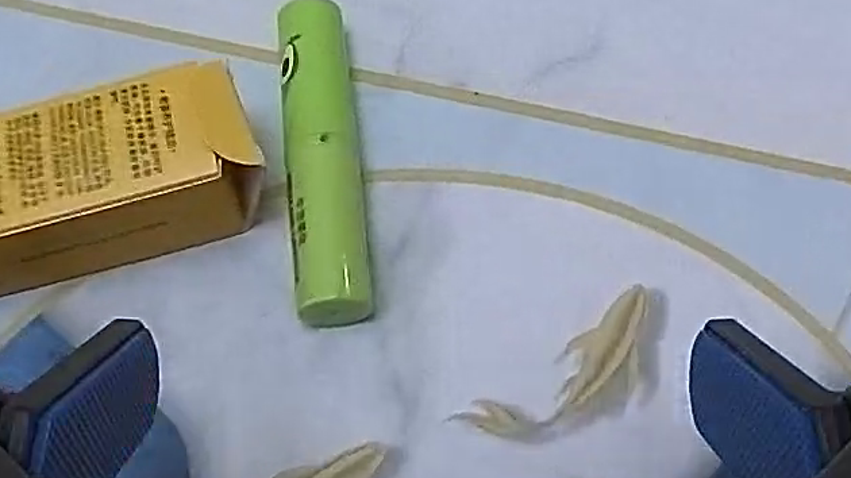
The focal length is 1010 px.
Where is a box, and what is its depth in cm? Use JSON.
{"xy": [123, 172], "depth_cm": 21.1}
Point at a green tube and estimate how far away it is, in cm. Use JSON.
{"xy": [326, 196], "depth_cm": 22.3}
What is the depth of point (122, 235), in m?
0.220
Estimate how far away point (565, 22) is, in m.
0.265
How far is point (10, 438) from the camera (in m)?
0.090
